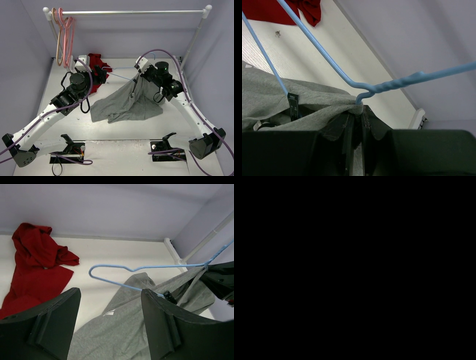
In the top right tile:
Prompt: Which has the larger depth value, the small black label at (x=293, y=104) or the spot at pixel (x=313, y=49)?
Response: I'd go with the spot at pixel (x=313, y=49).

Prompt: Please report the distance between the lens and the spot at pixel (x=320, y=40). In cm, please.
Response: Maybe 47.6cm.

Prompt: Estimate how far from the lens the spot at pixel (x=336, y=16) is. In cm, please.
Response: Maybe 53.5cm.

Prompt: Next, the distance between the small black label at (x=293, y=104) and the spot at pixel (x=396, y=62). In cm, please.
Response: About 50.1cm, straight-line.

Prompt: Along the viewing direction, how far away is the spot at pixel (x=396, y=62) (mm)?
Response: Looks like 597mm.

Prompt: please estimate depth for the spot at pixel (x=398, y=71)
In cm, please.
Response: Its depth is about 61.8cm.

